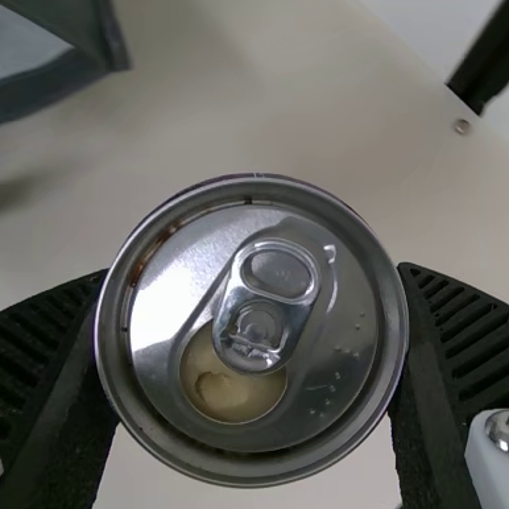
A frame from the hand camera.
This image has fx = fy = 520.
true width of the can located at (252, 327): 5.4 centimeters
